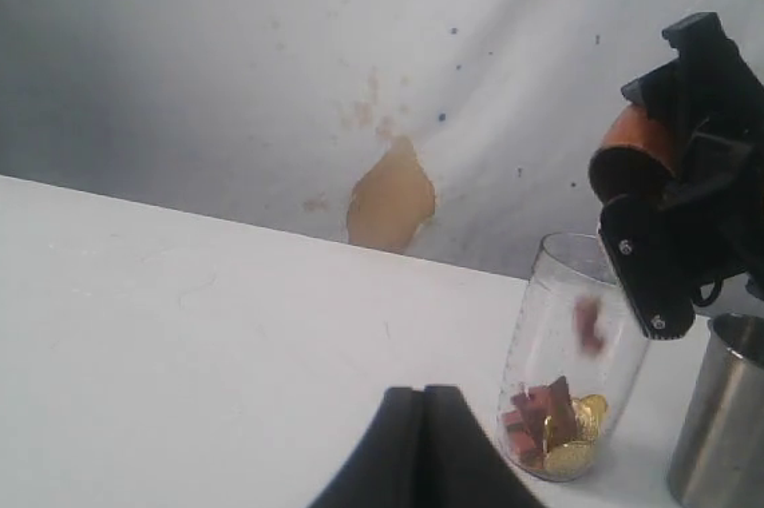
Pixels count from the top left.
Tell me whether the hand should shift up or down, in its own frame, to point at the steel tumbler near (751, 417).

You'd move down.

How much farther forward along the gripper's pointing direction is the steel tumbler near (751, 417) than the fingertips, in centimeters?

Around 23.4cm forward.

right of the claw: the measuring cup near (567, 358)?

yep

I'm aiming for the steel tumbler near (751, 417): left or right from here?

Right, judging by the image.

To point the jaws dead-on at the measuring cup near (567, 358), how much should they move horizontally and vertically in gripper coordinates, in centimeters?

Move the gripper 9.2cm right and 13.1cm down.

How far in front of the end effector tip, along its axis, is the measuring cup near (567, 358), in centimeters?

24.8cm along the approach axis.

